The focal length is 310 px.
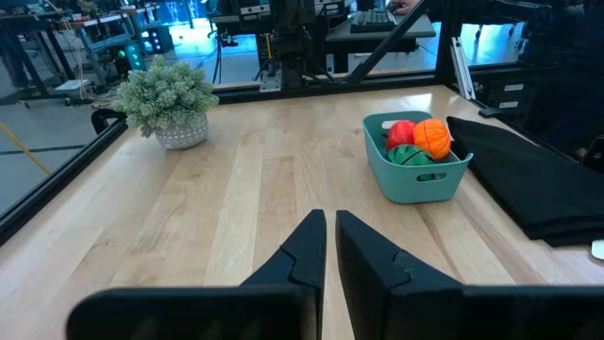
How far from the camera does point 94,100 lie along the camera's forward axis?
3.619m

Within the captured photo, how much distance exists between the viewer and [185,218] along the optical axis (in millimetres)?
380

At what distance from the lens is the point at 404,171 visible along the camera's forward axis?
0.338 meters

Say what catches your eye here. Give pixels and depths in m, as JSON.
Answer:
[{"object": "teal tupperware", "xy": [414, 182], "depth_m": 0.345}, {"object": "cloth", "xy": [528, 179], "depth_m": 0.363}, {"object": "table", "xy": [264, 189], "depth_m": 0.421}, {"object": "orange ball", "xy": [433, 137], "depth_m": 0.373}, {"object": "striped green fruit", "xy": [407, 155], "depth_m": 0.358}, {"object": "roundish fruit", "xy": [399, 134], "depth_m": 0.416}]

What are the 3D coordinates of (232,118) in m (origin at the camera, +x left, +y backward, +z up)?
(0.152, -0.646, 0.115)

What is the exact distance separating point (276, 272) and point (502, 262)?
0.999ft

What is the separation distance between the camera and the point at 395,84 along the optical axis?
733 millimetres

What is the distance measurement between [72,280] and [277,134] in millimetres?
364

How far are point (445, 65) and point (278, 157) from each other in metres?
0.486

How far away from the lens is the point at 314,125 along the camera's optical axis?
0.588 meters

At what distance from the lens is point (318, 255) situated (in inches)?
2.83

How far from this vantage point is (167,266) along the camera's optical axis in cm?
31.6

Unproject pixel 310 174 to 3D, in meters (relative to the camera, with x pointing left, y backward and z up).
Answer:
(-0.008, -0.443, -0.002)

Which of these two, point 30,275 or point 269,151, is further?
point 269,151

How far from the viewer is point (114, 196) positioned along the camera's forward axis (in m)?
0.431

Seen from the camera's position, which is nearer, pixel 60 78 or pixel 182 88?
pixel 182 88

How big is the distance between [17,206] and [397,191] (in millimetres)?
491

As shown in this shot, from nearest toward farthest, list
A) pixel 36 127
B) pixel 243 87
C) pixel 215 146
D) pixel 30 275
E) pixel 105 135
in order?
pixel 30 275, pixel 215 146, pixel 105 135, pixel 243 87, pixel 36 127
